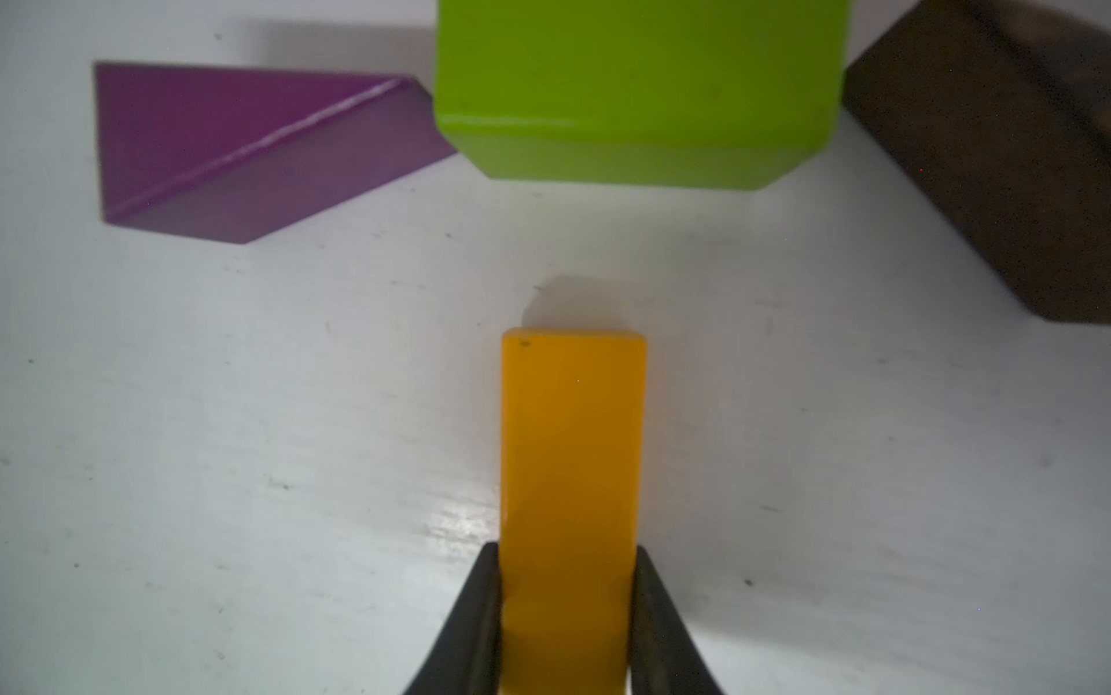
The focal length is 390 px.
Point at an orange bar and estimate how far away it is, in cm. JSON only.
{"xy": [573, 377], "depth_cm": 7.5}
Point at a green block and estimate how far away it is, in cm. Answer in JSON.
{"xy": [661, 92], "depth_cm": 5.8}
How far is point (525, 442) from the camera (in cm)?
7.7
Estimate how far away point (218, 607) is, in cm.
10.9
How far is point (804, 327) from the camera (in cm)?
8.6
